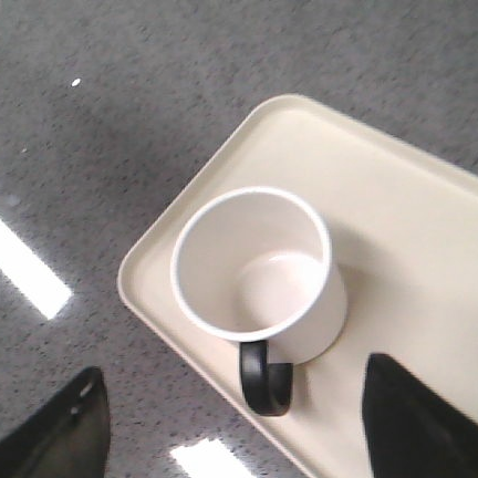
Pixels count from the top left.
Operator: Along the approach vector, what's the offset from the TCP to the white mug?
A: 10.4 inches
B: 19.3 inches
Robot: A
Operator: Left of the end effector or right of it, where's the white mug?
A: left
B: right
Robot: B
